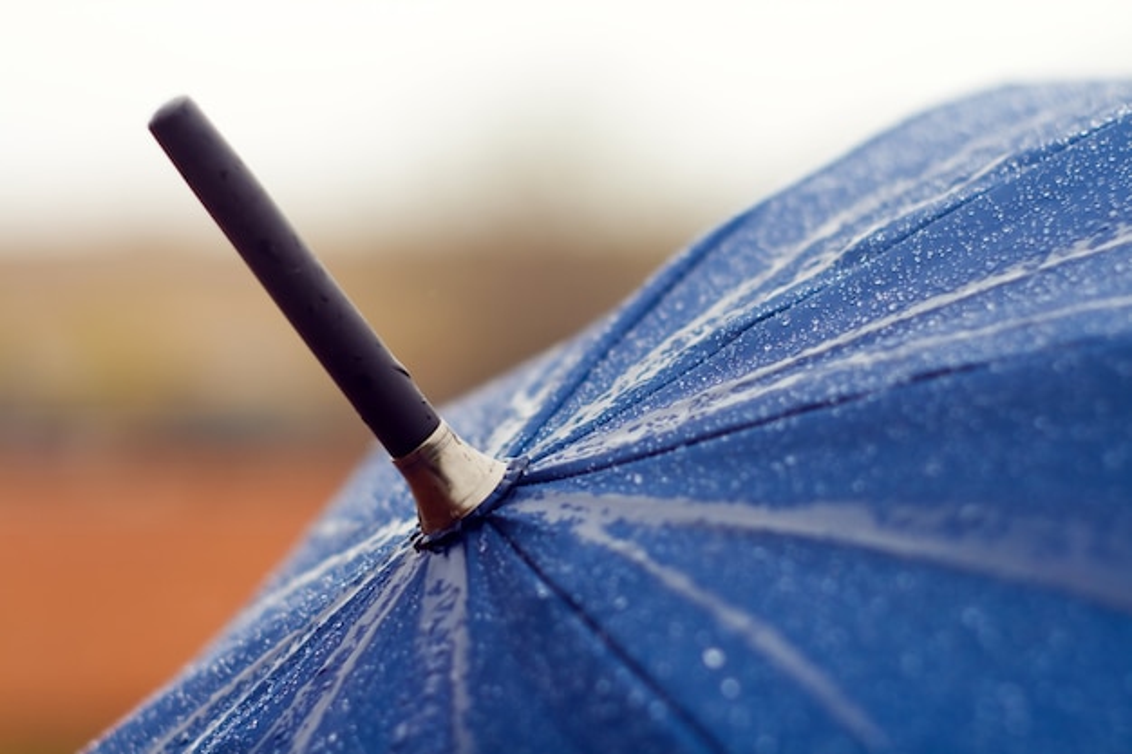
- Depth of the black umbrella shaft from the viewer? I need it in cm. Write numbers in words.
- Thirty-three centimetres
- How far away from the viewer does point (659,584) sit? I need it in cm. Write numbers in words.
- Thirty-two centimetres
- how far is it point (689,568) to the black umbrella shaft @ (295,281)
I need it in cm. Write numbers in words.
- Eight centimetres
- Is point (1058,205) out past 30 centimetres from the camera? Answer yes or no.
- Yes
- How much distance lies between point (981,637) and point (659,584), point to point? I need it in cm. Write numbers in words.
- Five centimetres
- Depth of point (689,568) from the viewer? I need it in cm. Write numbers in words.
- Thirty-two centimetres
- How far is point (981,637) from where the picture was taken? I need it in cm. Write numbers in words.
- Twenty-nine centimetres
